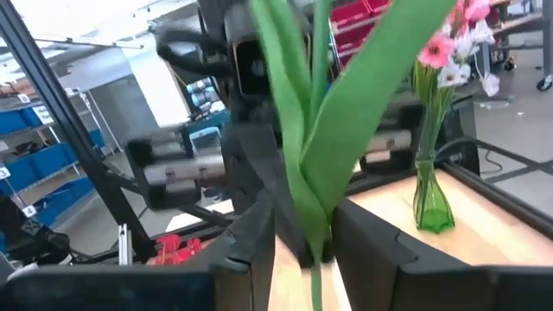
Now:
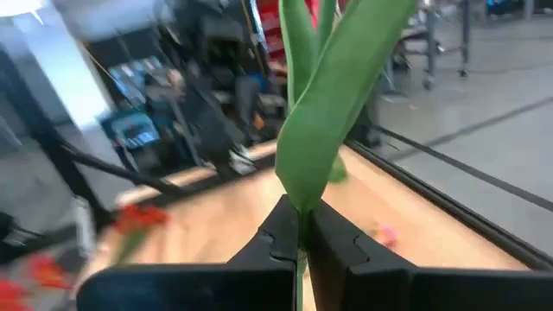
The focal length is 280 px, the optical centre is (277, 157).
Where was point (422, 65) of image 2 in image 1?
[532, 61]
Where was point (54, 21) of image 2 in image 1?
[150, 45]
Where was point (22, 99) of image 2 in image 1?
[66, 119]
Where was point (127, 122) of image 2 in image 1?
[198, 133]
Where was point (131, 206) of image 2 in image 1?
[172, 235]
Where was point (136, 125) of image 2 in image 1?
[207, 135]
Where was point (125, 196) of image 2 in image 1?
[174, 220]
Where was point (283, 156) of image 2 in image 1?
moved
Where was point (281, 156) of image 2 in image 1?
moved
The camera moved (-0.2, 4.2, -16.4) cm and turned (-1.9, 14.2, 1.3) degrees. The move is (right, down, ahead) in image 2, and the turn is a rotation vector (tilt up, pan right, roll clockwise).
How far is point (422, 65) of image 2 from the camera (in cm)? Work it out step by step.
In image 1: (532, 61)
Lens distortion: small
Without the rotation = (532, 61) rotated by (1.9, -14.2, -1.3) degrees = (427, 63)
Disparity in x = 427 − 422 = 5 px, too small to triangulate
Depth by eye ≈ 419.1 cm
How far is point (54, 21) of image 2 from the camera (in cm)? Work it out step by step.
In image 1: (150, 45)
Lens distortion: small
Without the rotation = (150, 45) rotated by (1.9, -14.2, -1.3) degrees = (47, 18)
Disparity in x = 47 − 54 = -7 px, too small to triangulate
Depth by eye ≈ 408.8 cm
